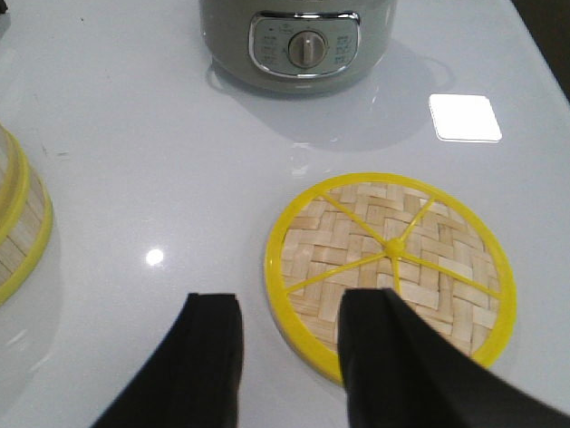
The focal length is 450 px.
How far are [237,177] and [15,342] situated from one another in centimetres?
24.7

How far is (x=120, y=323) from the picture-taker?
14.96 inches

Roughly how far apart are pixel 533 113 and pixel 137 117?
19.03 inches

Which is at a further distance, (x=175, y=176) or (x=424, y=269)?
(x=175, y=176)

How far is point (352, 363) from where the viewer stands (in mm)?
96

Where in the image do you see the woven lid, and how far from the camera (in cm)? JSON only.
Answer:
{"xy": [391, 267], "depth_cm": 37.9}

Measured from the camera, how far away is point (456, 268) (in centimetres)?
38.8

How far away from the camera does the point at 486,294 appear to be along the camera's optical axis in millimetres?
383

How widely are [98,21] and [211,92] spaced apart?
0.743 ft

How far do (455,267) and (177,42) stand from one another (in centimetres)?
46.8

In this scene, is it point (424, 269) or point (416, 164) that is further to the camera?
point (416, 164)

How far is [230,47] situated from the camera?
50.7cm

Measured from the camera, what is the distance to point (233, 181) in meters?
0.475

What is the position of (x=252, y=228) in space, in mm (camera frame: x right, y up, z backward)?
(-32, -14, -442)

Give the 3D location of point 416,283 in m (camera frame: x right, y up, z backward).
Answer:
(0.109, -0.057, -0.373)

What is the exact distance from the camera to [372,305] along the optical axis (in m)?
0.106

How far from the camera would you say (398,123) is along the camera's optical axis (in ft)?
1.761

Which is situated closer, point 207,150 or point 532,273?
point 532,273
